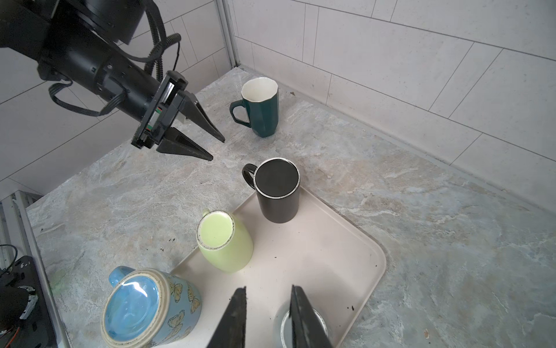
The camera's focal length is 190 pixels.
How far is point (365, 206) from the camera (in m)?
0.394
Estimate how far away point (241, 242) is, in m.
0.309
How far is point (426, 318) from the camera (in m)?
0.294
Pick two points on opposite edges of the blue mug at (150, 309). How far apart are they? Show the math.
True span ≈ 13.0 cm
Edges: (105, 305), (200, 314)
Span in the image = sqrt((200 - 105)^2 + (314 - 305)^2) = 95 px
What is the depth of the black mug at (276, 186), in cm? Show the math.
True span ≈ 7.8 cm
Edges: (257, 197), (299, 175)
Span in the image = sqrt((299 - 257)^2 + (197 - 175)^2) = 47 px
Distance = focal length * true span / span in the image = 190 * 7.8 / 47 = 31.5 cm
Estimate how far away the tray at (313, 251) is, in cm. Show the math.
True span ≈ 37.1 cm
Edges: (175, 267), (385, 267)
Span in the image = 385 - 175 = 210 px
Distance = focal length * true span / span in the image = 190 * 37.1 / 210 = 33.6 cm
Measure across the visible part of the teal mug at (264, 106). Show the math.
True span ≈ 9.7 cm
Edges: (241, 93), (278, 115)
Span in the image = sqrt((278 - 241)^2 + (115 - 93)^2) = 43 px
